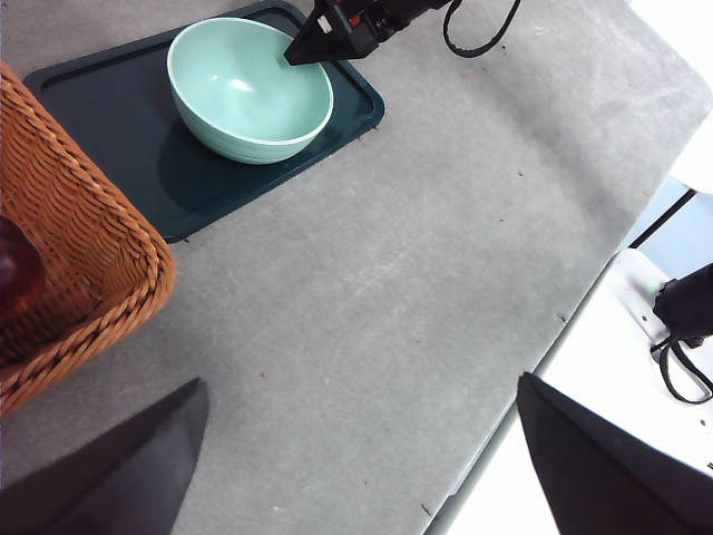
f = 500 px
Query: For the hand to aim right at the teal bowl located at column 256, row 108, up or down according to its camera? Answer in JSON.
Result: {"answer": "up"}
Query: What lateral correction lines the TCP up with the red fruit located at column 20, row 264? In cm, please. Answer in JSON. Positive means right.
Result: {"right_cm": -17.5}
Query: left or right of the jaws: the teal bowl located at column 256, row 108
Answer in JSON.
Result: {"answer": "left"}
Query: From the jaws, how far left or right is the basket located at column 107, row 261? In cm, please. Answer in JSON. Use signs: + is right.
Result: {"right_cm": -15.2}
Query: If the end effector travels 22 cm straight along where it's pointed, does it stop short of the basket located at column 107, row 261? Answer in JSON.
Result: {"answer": false}
